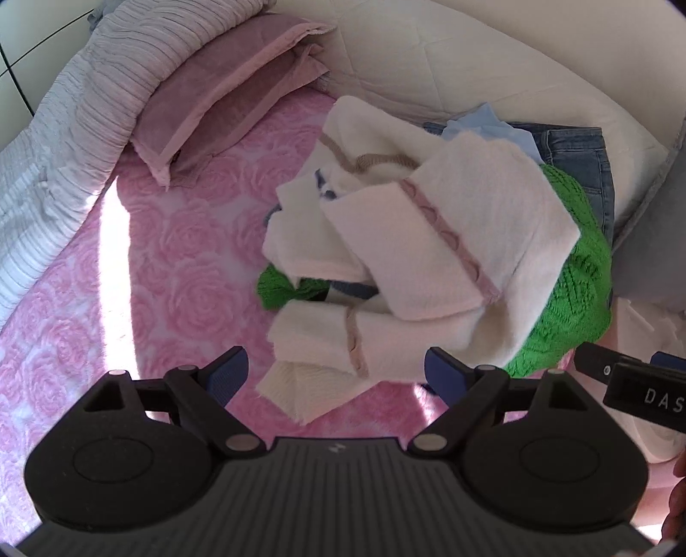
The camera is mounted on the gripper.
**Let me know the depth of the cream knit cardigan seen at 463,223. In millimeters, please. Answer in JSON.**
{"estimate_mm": 297}

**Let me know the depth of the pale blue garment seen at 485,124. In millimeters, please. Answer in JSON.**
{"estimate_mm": 468}

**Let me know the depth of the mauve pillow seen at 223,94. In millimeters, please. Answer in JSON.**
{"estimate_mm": 519}

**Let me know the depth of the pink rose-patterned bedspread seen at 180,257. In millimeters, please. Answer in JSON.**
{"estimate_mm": 503}

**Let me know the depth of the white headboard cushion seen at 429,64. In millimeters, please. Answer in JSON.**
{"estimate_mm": 505}

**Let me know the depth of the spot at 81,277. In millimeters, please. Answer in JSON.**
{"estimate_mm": 471}

